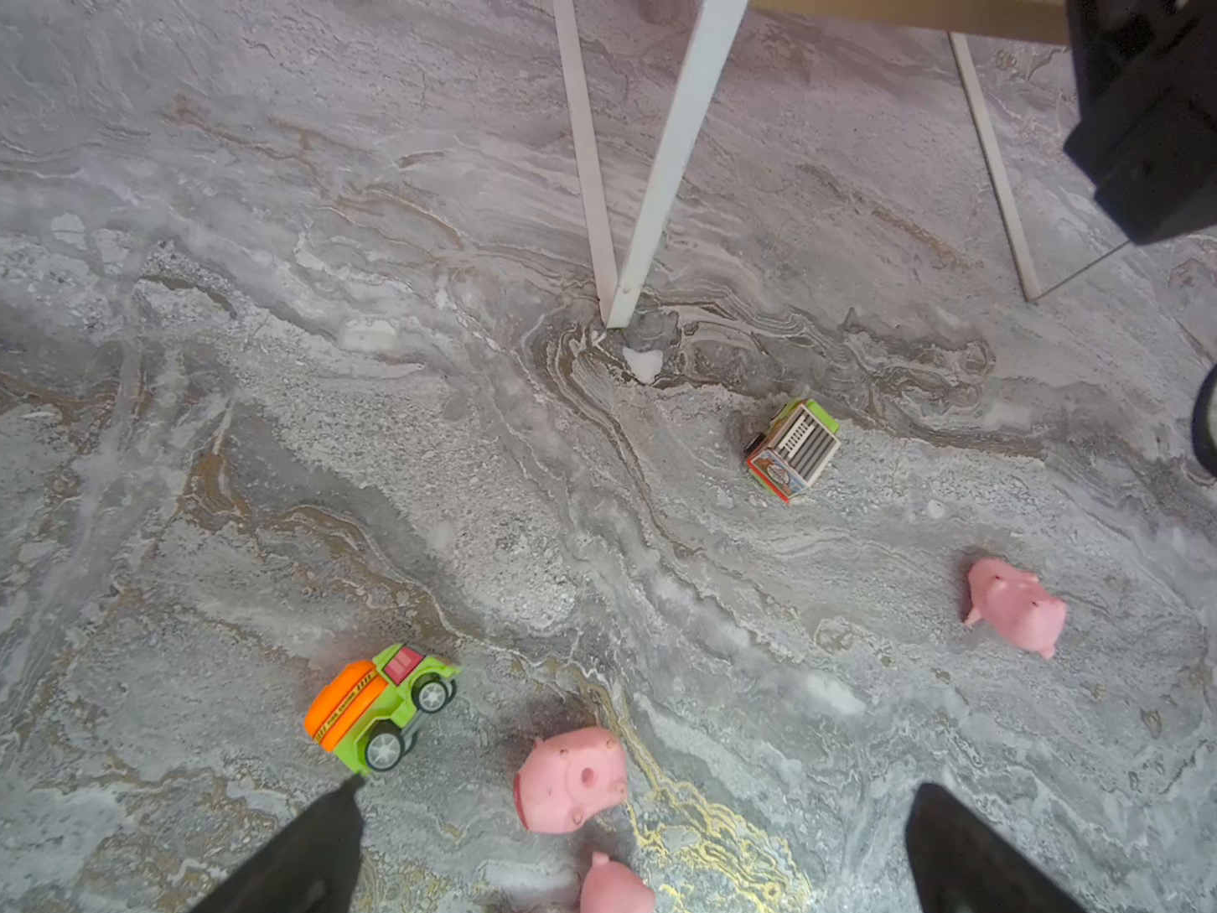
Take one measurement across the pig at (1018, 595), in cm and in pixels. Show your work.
Real size ≈ 3.3 cm
Edges: (1002, 635), (1029, 572)
Size in the image = √((1029 - 1002)² + (635 - 572)²) = 69 px
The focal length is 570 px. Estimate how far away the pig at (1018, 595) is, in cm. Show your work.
Distance from the camera = focal length × real size / size in the image = 570 × 3.3 / 69 = 27.3 cm
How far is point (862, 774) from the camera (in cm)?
27.0
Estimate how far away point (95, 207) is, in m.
0.241
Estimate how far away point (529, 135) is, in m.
0.302
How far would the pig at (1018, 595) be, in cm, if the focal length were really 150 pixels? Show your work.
Distance from the camera = focal length × real size / size in the image = 150 × 3.3 / 69 = 7.2 cm
